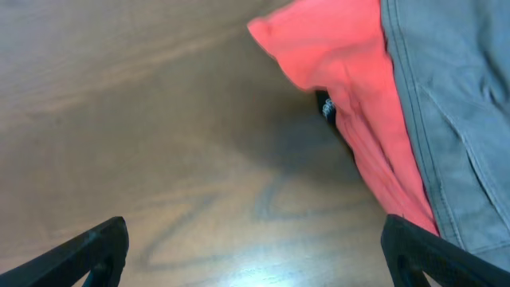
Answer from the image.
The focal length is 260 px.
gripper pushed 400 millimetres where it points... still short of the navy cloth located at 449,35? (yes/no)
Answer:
No.
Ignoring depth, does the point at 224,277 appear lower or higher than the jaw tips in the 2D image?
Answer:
Lower.
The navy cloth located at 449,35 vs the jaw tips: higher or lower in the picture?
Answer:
Higher.
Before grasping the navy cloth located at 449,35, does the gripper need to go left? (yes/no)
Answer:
No.
